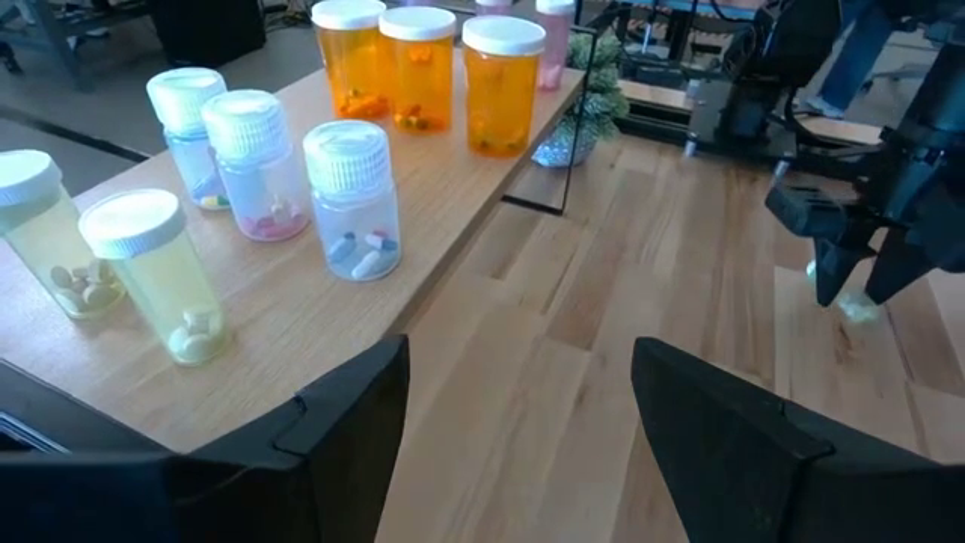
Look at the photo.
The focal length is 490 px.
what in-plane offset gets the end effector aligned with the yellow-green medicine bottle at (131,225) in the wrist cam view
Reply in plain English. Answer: Adjust 0.116 m left and 0.020 m up.
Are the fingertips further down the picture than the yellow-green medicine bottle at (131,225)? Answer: Yes.
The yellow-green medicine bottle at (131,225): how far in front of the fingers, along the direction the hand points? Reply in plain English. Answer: 0.044 m along the approach axis.
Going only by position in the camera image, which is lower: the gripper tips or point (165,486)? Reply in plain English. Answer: In the camera image, point (165,486) appears lower than the gripper tips.
